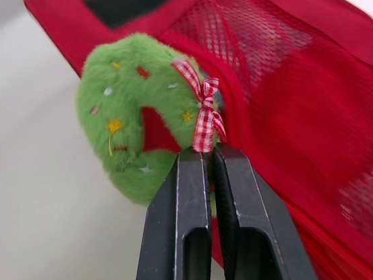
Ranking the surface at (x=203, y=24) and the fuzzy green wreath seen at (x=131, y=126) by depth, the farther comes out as the surface at (x=203, y=24).
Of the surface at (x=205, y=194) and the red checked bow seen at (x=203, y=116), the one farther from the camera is the red checked bow seen at (x=203, y=116).
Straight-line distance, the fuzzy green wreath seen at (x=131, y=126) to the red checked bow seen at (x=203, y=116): 3 cm.
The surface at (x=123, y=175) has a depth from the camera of 11 cm.
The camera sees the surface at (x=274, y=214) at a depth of 6 cm.
